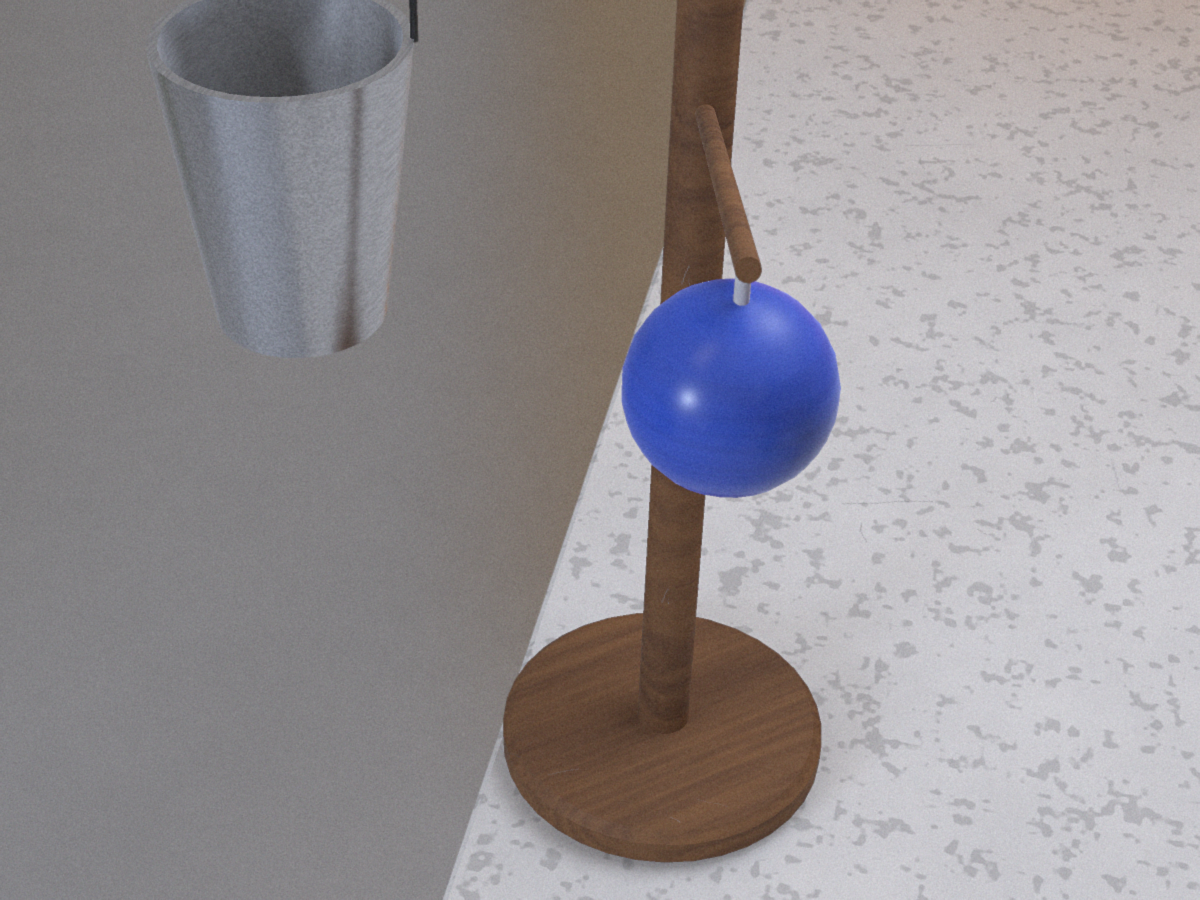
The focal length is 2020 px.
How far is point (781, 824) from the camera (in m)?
0.628
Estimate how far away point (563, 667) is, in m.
0.665
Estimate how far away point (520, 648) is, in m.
1.603
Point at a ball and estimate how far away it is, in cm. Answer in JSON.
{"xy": [730, 389], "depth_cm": 37.3}
